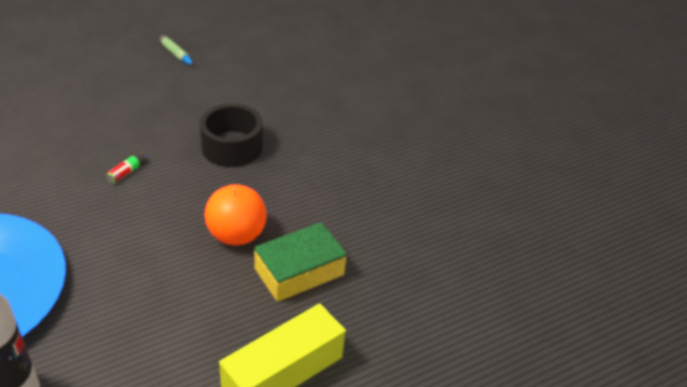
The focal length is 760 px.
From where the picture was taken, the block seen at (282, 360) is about 811 mm away.
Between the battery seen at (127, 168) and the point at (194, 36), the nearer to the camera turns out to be the battery seen at (127, 168).
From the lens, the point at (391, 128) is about 1207 mm away.
